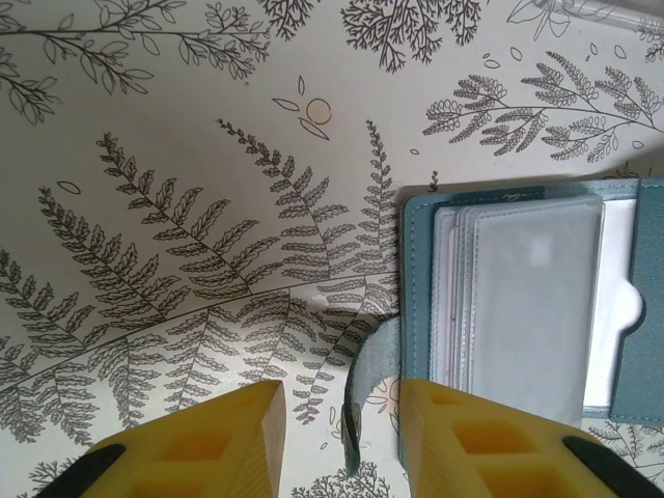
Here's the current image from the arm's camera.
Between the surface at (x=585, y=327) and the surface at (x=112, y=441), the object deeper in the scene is the surface at (x=585, y=327).
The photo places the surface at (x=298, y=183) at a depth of 11.9 centimetres.
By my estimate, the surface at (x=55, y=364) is 10.7 centimetres from the camera.
